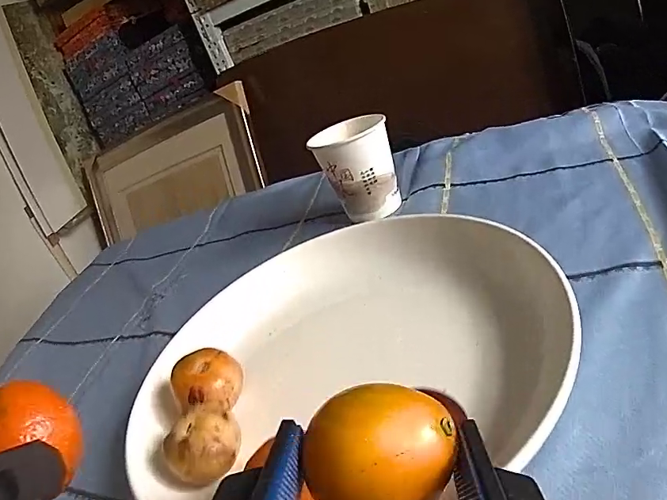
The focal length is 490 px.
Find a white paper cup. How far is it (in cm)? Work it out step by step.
Position in the image: (352, 150)
Opposite edges: (327, 180), (392, 159)
Span in pixels = √((392 − 327)² + (180 − 159)²) = 68 px
Real span ≈ 6.0 cm
Distance = focal length × real span ÷ span in pixels = 490 × 6.0 ÷ 68 = 43.2 cm
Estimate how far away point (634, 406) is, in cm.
20.2
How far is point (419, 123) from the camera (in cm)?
118.5
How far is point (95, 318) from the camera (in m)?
0.49
